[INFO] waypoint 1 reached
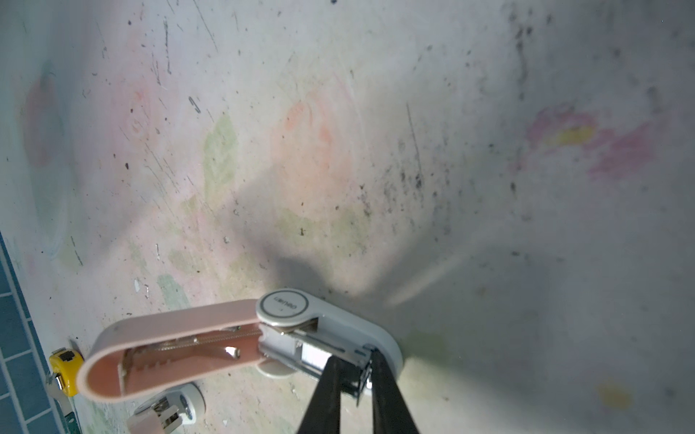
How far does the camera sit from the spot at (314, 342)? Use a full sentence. The distance between the lens and the spot at (314, 342) is 3.6 inches.
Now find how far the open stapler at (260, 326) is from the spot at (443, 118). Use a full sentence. distance from the spot at (443, 118) to the open stapler at (260, 326) is roughly 4.0 inches
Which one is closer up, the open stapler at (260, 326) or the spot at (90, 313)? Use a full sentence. Of the open stapler at (260, 326) and the spot at (90, 313), nearest the camera position is the open stapler at (260, 326).
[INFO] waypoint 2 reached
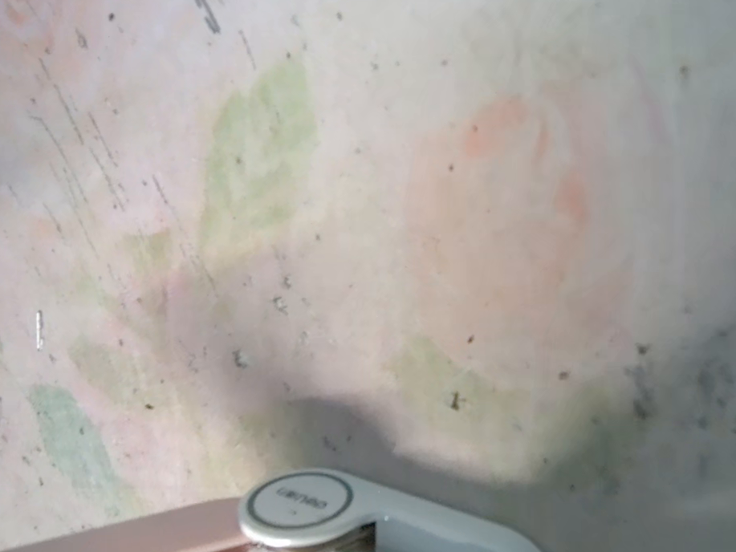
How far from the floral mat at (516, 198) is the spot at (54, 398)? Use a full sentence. distance from the spot at (54, 398) to the floral mat at (516, 198) is roughly 6.6 inches
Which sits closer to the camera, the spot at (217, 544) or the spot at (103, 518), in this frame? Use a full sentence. Of the spot at (103, 518) and the spot at (217, 544), the one nearer the lens is the spot at (217, 544).
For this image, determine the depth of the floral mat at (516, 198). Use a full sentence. Measured from the camera, the floral mat at (516, 198) is 3.7 inches away.
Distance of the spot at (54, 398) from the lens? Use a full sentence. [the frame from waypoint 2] The camera is separated from the spot at (54, 398) by 7.7 inches.
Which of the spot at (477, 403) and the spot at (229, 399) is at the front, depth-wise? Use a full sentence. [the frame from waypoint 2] Of the spot at (229, 399) and the spot at (477, 403), the one nearer the lens is the spot at (477, 403).
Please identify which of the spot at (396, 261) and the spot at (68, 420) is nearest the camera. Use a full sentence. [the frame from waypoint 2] Of the spot at (68, 420) and the spot at (396, 261), the one nearer the lens is the spot at (396, 261).
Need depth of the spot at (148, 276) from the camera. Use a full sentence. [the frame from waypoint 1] The camera sees the spot at (148, 276) at a depth of 8.1 inches.
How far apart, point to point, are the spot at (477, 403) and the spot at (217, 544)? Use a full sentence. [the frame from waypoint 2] Between the spot at (477, 403) and the spot at (217, 544), the distance is 2.1 inches.
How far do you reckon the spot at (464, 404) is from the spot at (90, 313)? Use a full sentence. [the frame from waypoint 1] Between the spot at (464, 404) and the spot at (90, 313), the distance is 16.7 inches.
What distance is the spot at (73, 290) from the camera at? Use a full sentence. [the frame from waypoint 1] Looking through the camera, the spot at (73, 290) is about 12.6 inches away.
